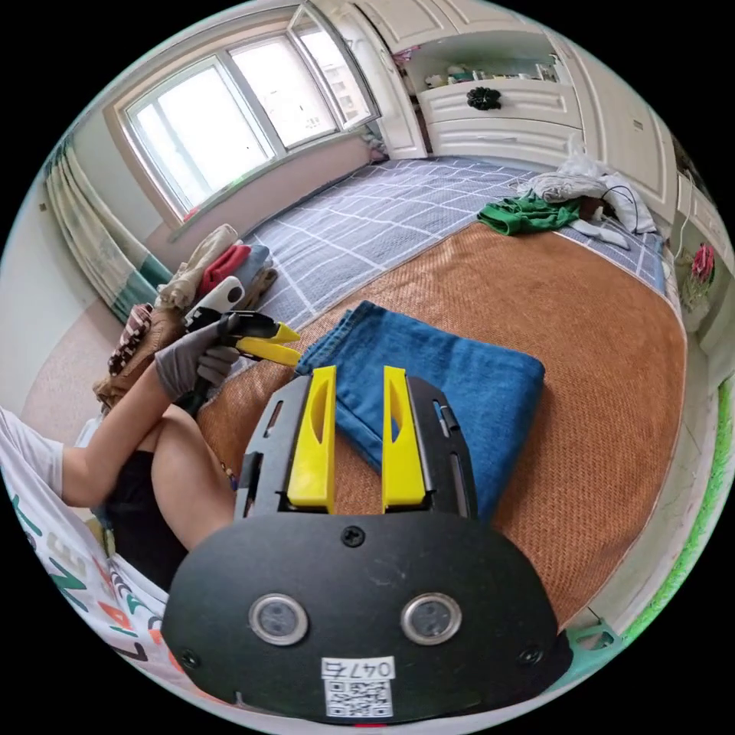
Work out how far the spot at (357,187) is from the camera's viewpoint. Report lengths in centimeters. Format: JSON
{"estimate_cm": 132.4}
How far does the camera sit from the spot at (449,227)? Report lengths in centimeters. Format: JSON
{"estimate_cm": 60.9}
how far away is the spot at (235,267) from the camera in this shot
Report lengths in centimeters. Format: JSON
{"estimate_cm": 58.9}
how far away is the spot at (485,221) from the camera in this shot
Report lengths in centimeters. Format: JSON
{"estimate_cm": 54.4}
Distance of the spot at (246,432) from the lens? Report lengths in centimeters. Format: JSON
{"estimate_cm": 39.6}
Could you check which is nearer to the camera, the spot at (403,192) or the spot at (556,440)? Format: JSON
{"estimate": "spot at (556,440)"}
